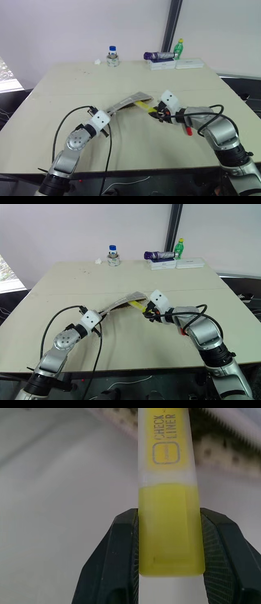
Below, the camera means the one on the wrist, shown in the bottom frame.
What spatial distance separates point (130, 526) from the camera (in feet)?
0.254

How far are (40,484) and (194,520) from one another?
0.132 metres

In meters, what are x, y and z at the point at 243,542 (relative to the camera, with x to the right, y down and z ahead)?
(0.033, 0.011, 0.067)

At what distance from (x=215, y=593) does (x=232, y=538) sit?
1.8 cm

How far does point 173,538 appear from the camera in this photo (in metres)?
0.085

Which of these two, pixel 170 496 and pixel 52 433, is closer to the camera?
pixel 170 496

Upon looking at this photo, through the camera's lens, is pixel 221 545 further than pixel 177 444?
No

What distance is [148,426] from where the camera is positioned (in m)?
0.104

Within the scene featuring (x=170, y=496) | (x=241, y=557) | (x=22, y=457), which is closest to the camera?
(x=241, y=557)

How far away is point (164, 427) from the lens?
0.337ft

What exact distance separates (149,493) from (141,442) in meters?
0.026

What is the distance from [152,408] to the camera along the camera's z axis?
0.352 ft

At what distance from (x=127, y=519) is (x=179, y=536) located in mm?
20

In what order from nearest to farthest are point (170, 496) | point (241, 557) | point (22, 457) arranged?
1. point (241, 557)
2. point (170, 496)
3. point (22, 457)

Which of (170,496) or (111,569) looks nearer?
(111,569)

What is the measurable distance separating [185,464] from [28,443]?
0.485 ft

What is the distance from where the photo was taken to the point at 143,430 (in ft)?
0.343

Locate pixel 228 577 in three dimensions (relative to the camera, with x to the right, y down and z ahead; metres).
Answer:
(0.026, 0.019, 0.062)

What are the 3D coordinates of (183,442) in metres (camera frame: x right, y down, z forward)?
(0.024, -0.028, 0.100)

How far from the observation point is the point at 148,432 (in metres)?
0.103

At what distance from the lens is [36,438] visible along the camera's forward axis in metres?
0.194

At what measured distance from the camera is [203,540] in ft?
0.279

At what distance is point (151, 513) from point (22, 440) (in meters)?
0.154
